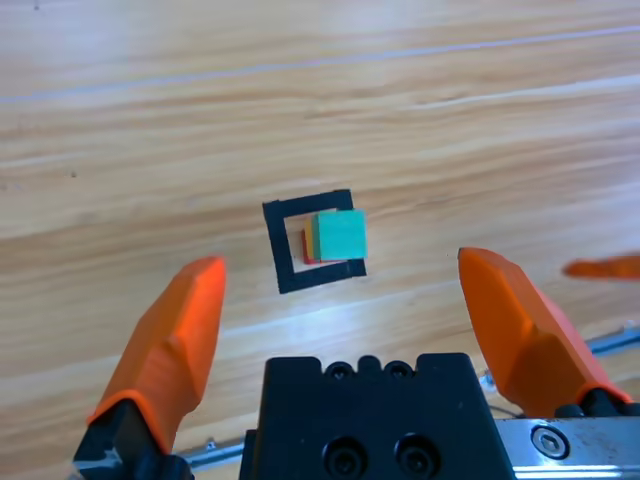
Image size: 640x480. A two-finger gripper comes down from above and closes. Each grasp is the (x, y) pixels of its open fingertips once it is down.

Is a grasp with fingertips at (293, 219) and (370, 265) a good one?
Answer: Yes

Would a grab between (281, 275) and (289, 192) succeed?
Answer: No

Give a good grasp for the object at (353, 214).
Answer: [[300, 240], [368, 236]]

